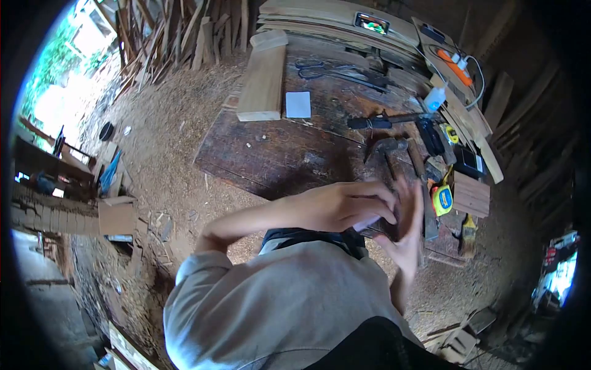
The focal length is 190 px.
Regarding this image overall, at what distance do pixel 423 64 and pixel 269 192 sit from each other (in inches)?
35.99

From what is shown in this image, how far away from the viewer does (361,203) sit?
207mm

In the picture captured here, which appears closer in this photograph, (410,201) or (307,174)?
(410,201)

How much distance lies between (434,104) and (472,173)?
0.748ft

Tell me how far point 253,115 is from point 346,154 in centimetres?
22.9

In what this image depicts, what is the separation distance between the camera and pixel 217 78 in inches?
58.36

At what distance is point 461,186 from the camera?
34.3cm

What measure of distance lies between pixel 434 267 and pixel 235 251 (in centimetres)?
157.9

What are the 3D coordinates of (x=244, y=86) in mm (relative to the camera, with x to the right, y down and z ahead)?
(-135, -252, 408)

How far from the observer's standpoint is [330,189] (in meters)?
0.234

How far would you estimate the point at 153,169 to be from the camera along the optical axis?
1.293 metres

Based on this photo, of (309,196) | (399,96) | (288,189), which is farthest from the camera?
(399,96)

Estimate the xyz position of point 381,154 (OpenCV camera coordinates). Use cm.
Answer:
(19.5, -7.9, 40.8)

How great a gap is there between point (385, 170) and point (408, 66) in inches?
25.05

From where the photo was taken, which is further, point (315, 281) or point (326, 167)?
point (326, 167)

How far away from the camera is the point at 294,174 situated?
15.92 inches

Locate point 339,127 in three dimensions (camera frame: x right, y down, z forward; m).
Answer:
(0.097, -0.142, 0.425)

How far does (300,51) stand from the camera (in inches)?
19.61

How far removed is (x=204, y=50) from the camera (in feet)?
4.664

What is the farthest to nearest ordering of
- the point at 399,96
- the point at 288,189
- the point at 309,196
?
the point at 399,96, the point at 288,189, the point at 309,196

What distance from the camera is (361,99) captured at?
0.448 m

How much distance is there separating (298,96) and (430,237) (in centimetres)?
47.7
